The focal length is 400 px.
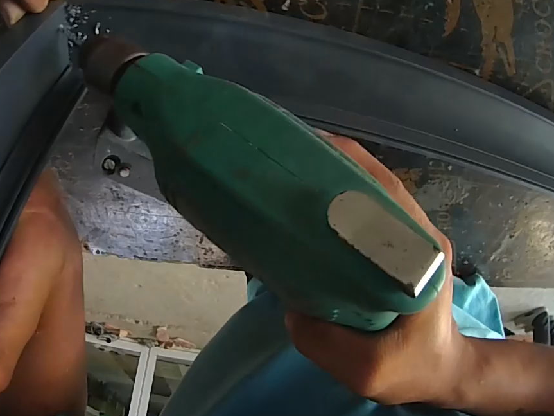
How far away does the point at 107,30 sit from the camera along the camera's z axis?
196mm

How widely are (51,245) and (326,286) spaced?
117mm

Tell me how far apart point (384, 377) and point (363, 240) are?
0.07m

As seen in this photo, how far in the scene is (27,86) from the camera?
168 mm

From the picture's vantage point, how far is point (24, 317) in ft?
0.41

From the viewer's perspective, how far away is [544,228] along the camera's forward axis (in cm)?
35.7

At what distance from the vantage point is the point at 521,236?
369 millimetres

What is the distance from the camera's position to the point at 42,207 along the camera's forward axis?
0.16 meters

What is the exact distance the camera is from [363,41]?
210mm

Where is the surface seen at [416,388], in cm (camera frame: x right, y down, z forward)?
(6.7, 8.4, 16.5)

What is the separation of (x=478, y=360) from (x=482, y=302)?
10.63 inches

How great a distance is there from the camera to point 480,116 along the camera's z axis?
23.6 centimetres

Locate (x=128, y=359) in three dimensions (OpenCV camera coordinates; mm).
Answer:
(-1370, 1409, 3315)

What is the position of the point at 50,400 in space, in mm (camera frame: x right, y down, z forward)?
(-145, 125, 204)

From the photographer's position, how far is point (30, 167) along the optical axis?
0.527ft
